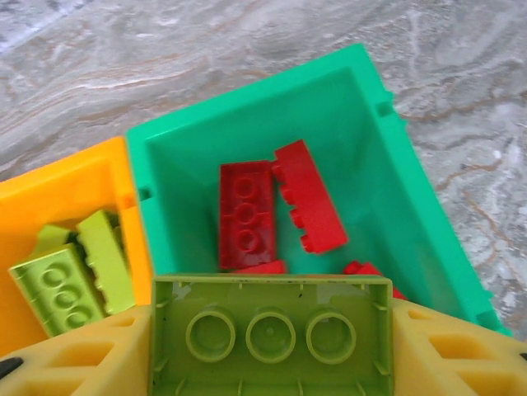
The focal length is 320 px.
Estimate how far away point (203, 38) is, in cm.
25.6
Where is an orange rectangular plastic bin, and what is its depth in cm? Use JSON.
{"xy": [59, 193], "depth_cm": 17.2}
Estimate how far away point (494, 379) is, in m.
0.06
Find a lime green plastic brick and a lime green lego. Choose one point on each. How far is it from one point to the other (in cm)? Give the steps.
Lime green plastic brick: pixel (248, 336), depth ~ 7.7 cm
Lime green lego: pixel (97, 237), depth ~ 19.6 cm
Gap in the image plane ~ 9.9 cm
Depth gap = 19.6 - 7.7 = 11.9 cm
Total distance = sqrt(gap in the image plane**2 + depth gap**2) = sqrt(9.9**2 + 11.9**2) = 15.5 cm
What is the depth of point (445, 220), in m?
0.12
